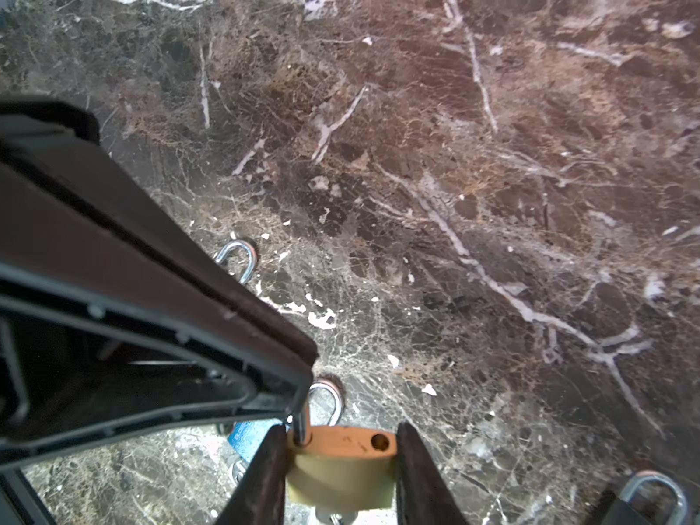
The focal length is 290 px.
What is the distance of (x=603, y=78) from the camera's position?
0.21 metres

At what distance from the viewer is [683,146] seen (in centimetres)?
19.7

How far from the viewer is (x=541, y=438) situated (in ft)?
0.58

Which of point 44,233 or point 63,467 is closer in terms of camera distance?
point 44,233

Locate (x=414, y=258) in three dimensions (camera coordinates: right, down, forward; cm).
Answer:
(4.5, -0.2, 21.2)

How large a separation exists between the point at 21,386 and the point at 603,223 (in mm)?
272

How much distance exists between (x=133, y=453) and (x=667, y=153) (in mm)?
426

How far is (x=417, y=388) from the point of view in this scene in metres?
0.20

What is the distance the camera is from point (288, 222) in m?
0.23

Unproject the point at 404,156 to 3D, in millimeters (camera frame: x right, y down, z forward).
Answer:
(41, -75, 228)

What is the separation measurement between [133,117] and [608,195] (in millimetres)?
404

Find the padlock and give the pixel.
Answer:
(343, 473)

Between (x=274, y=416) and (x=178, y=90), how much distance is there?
12.60 inches

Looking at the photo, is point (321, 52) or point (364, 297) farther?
point (321, 52)

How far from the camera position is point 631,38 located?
21.6 cm

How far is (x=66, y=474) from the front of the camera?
0.743 feet

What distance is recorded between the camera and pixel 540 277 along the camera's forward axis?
196mm

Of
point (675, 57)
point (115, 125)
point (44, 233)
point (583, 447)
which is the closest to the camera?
point (44, 233)
